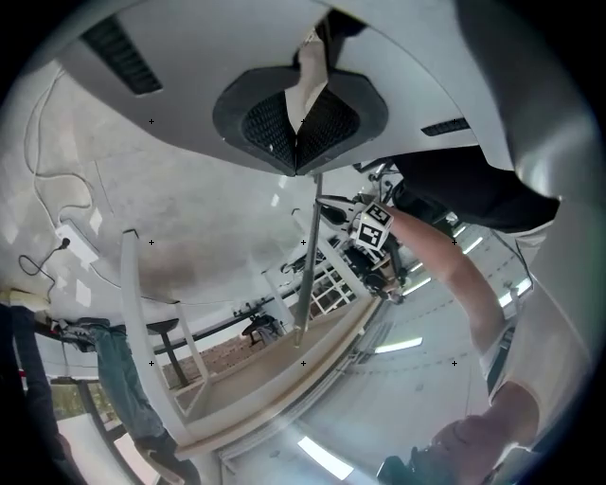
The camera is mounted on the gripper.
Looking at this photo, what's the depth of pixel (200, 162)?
10.8 inches
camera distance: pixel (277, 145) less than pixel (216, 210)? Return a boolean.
True
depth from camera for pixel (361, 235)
13.0 inches
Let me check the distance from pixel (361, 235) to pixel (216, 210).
17.5 inches
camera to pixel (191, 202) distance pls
13.6 inches
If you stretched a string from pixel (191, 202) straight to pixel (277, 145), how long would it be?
16.0 inches
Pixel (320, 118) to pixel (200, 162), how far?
13.6 inches
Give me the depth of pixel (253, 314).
93.0 inches
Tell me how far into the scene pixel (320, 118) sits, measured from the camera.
2.8 inches
